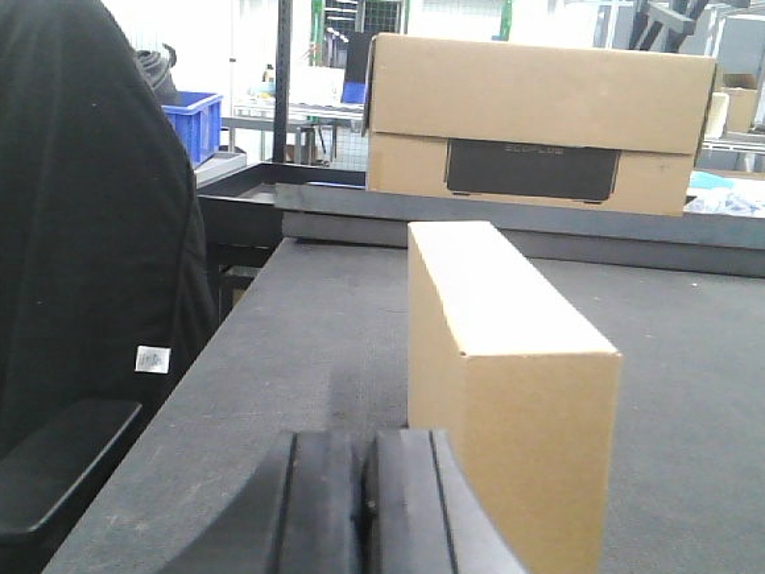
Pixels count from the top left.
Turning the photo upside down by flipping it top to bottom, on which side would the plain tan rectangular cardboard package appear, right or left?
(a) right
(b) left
a

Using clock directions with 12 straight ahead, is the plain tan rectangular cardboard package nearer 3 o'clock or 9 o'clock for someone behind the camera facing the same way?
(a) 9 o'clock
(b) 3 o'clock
b

